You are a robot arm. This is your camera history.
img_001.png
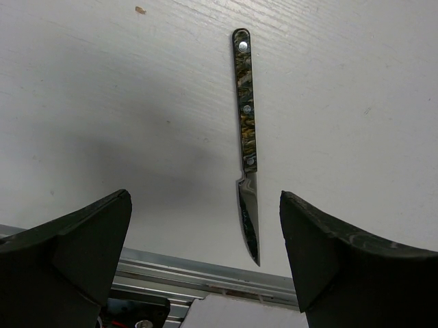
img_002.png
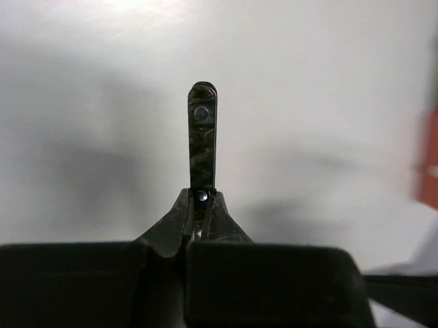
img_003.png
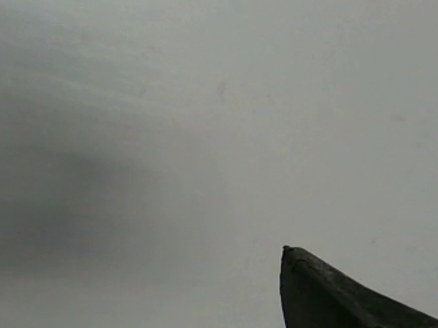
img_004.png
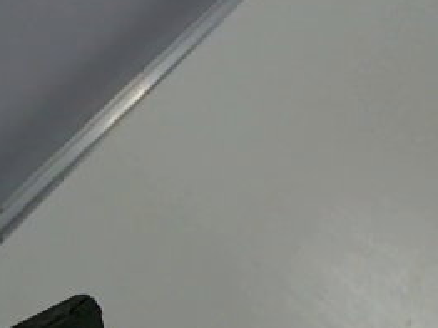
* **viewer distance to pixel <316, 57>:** 51.6cm
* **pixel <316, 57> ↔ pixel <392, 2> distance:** 7.9cm
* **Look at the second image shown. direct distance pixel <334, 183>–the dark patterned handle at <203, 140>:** 26.2cm
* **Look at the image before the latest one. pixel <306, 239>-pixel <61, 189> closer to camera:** Pixel <61, 189>
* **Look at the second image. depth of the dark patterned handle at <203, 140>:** 12.1cm
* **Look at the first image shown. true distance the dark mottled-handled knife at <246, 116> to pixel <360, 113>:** 10.4cm
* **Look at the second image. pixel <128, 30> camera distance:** 16.8cm
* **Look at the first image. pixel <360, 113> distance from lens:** 23.3cm
